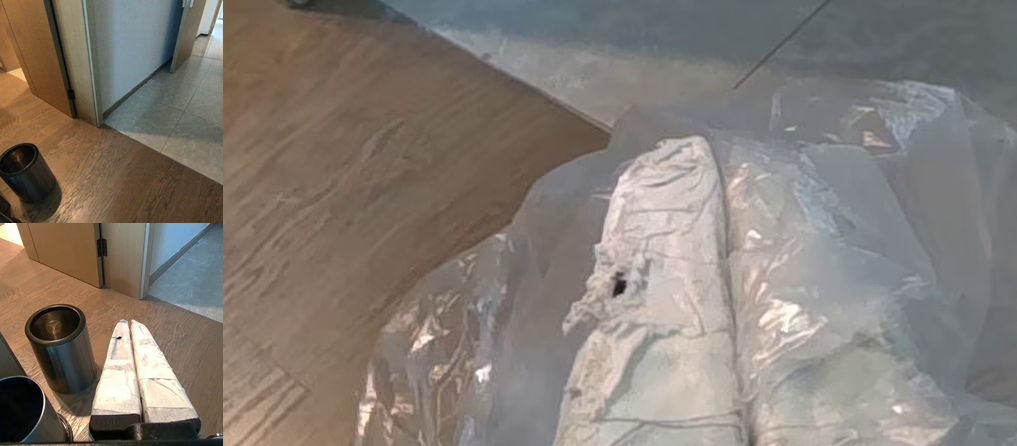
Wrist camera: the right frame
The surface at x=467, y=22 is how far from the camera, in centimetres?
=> The camera is 124.2 centimetres from the surface at x=467, y=22.
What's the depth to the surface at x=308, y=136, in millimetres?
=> 1109 millimetres or so.
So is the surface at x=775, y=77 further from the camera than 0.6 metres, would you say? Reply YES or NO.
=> YES.
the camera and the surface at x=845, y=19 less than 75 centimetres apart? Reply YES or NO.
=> NO.
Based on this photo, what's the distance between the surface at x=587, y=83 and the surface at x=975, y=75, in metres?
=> About 0.489 metres.
